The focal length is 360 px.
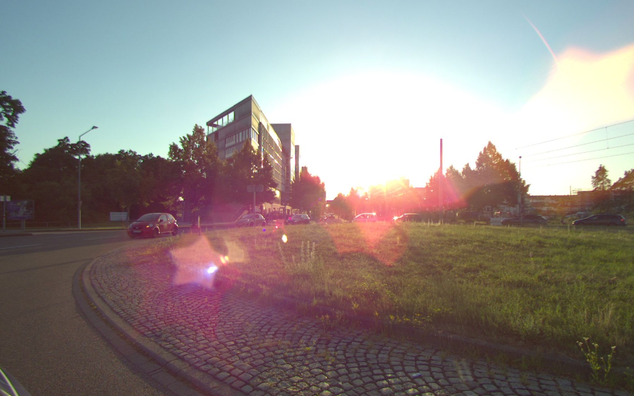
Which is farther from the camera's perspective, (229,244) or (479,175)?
(479,175)

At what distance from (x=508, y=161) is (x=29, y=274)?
7368cm

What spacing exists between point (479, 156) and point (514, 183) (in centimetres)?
806

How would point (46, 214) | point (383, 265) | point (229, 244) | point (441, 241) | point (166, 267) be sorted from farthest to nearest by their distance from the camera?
point (46, 214) > point (229, 244) > point (441, 241) > point (166, 267) > point (383, 265)

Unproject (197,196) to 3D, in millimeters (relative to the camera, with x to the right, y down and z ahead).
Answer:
(-15586, -210, 46839)

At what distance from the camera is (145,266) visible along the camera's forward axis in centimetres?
919

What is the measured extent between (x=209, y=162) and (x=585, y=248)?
152 feet

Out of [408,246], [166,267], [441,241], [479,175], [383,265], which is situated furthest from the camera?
[479,175]

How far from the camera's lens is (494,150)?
2789 inches

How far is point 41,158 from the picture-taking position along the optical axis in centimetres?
5848

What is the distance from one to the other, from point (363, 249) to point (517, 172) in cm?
6722

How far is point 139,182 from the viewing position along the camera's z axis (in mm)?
40213

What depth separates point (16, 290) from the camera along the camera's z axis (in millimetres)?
6656

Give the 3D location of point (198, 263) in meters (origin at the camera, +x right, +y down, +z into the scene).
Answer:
(-2.86, 1.52, 8.62)

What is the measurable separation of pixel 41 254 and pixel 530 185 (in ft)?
244

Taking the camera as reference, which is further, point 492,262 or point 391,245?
point 391,245

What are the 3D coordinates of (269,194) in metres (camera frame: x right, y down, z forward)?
(-7.26, -0.52, 55.36)

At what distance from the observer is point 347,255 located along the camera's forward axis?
31.8 ft

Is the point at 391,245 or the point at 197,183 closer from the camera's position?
the point at 391,245

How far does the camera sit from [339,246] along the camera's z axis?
11978 mm

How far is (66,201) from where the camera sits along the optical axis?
159 feet

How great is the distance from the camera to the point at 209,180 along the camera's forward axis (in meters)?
45.0

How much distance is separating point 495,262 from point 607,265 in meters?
2.02
